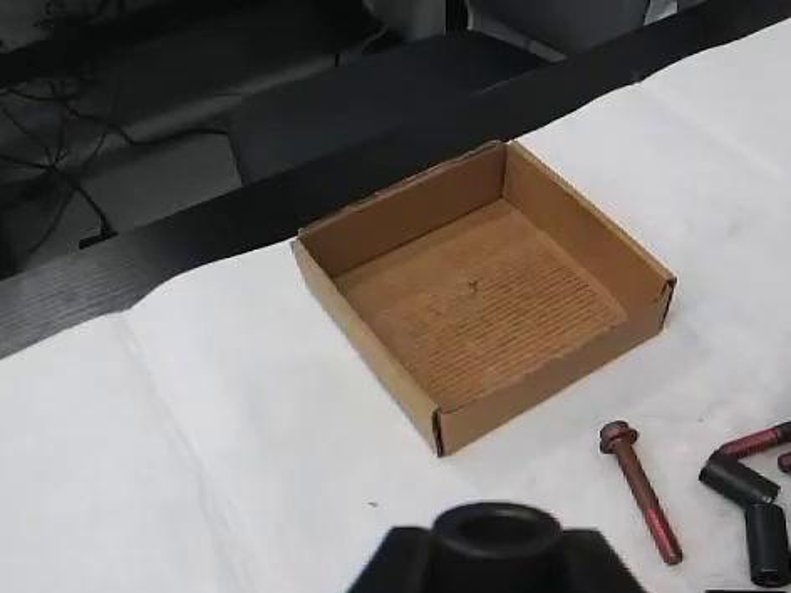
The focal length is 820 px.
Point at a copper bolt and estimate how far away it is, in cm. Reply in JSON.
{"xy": [619, 436], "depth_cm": 40.7}
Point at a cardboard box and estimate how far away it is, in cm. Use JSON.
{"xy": [476, 280], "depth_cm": 49.7}
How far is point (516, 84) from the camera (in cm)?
63.1
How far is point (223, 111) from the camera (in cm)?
181.9
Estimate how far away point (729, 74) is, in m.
0.62
